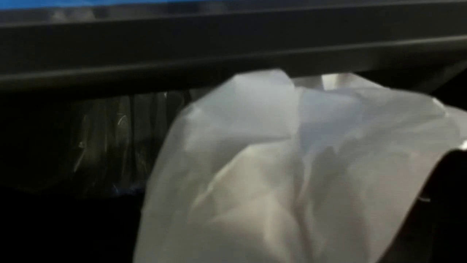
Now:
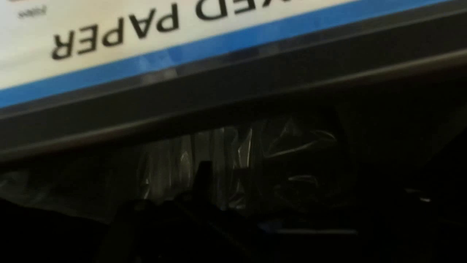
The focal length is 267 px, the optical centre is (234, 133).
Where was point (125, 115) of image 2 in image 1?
[161, 53]
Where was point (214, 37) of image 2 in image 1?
out of view
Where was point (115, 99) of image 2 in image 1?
[145, 31]
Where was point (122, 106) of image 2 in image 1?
[155, 42]
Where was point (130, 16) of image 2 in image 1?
out of view
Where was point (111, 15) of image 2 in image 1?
out of view
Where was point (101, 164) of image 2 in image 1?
[30, 122]
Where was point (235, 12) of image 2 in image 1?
out of view
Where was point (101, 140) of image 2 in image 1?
[124, 81]
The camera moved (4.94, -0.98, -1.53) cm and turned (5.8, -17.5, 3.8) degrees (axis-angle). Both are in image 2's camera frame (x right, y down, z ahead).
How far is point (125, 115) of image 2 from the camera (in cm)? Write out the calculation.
In image 1: (161, 53)
Lens distortion: small
With the camera's turn undone = (161, 53) rotated by (-5.8, 17.5, -3.8) degrees = (241, 86)
Disparity in x = 241 - 125 = 116 px
Pixels from centre = 241 - 234 = 7 px
Depth = (focal length * move right - pixels from centre * move ahead) / disparity = (267 * 4.94 - 7 * (-1.53)) / 116 = (1318.98 - (-10.71)) / 116 = 1329.69 / 116 = 11.5 cm
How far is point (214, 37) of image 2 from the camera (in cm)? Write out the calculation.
In image 1: out of view, so can't triangulate
Depth by eye ~ 12.1 cm
